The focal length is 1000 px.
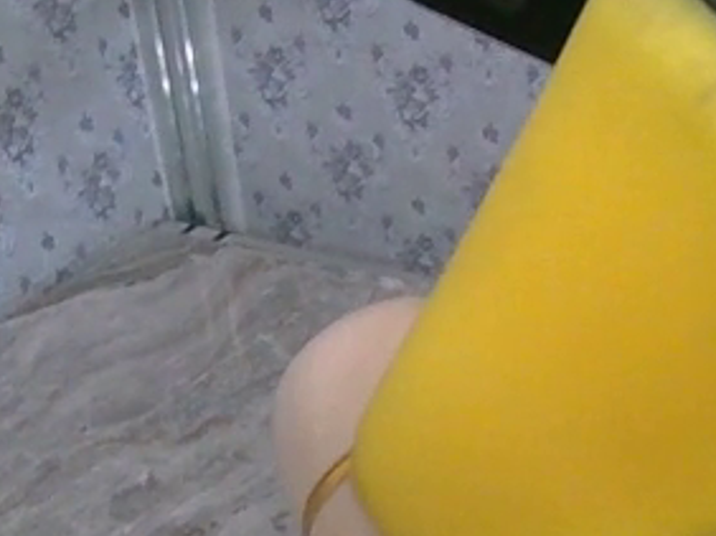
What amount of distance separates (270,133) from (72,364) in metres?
0.26

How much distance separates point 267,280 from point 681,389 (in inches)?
25.36

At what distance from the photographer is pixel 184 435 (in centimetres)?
54.5

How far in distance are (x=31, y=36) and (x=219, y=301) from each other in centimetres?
20.6

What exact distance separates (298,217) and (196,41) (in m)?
0.15

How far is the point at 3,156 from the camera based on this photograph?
2.246 ft

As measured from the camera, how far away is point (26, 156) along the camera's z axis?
698mm

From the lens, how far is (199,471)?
20.41 inches

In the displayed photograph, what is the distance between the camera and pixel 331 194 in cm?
78.4

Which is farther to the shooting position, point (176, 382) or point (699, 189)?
point (176, 382)

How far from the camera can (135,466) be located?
20.65 inches

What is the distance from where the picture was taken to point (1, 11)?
66.5 cm

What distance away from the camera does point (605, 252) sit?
1.99 inches

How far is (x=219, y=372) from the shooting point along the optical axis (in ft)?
1.95

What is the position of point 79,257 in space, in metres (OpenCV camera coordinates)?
(-0.195, -0.005, 0.753)

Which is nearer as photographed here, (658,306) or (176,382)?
(658,306)

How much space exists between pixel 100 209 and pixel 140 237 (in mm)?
35

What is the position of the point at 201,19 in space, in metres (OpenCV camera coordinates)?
(-0.110, -0.179, 0.766)

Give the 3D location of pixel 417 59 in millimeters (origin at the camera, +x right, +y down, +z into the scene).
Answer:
(42, -141, 694)

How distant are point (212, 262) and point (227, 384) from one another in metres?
0.15
